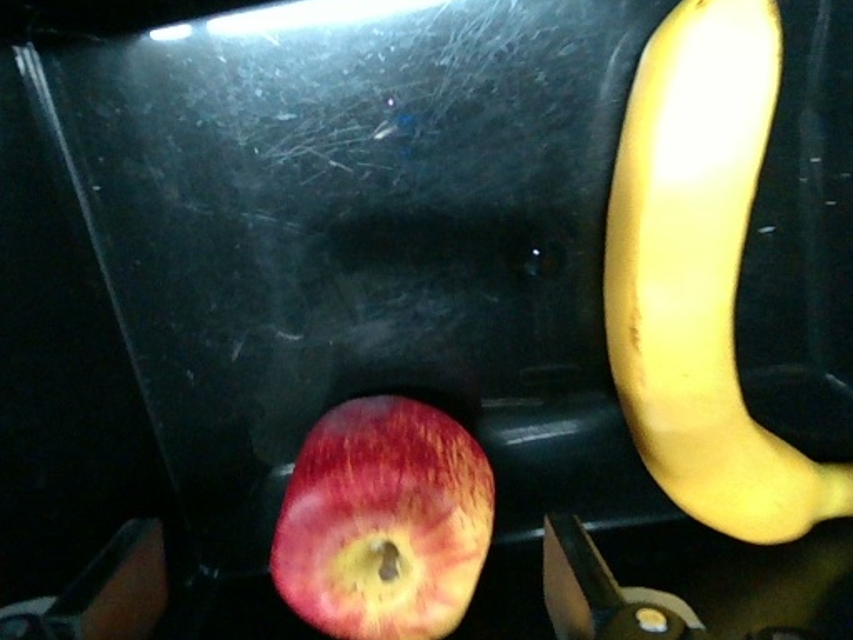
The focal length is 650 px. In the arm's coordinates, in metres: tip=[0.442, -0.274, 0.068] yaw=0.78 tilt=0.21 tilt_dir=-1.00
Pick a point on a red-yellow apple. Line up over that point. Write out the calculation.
Red-yellow apple: at (385, 544)
Spot straight below the gripper: (363, 494)
Offset right in the picture ≈ 0.006 m
Offset up in the picture ≈ -0.016 m
Picture right, in the arm's axes = (cos(yaw), sin(yaw)) = (cos(0.78), sin(0.78)) = (0.711, 0.703)
Picture up, in the arm's axes = (-sin(yaw), cos(yaw)) = (-0.703, 0.711)
Move = offset right * picture right + offset up * picture up = 0.006 * (0.711, 0.703) + (-0.016) * (-0.703, 0.711) = (0.016, -0.007) m
Goal = tip + move = (0.442, -0.274) + (0.016, -0.007) = (0.458, -0.281) m
Distance to move = sqrt(0.016^2 + (-0.007)^2) = 0.017 m
Already lined up (within 0.02 m)? 0.017 < 0.02, so yes
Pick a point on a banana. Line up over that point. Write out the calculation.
Banana: at (690, 245)
Spot straight below the gripper: (363, 494)
Offset right in the picture ≈ 0.092 m
Offset up in the picture ≈ 0.063 m
Picture right, in the arm's axes = (cos(yaw), sin(yaw)) = (cos(0.78), sin(0.78)) = (0.711, 0.703)
Picture up, in the arm's axes = (-sin(yaw), cos(yaw)) = (-0.703, 0.711)
Move = offset right * picture right + offset up * picture up = 0.092 * (0.711, 0.703) + 0.063 * (-0.703, 0.711) = (0.021, 0.109) m
Goal = tip + move = (0.442, -0.274) + (0.021, 0.109) = (0.463, -0.165) m
Distance to move = sqrt(0.021^2 + 0.109^2) = 0.111 m
Already lined up (within 0.02 m)? 0.111 >= 0.02, so no
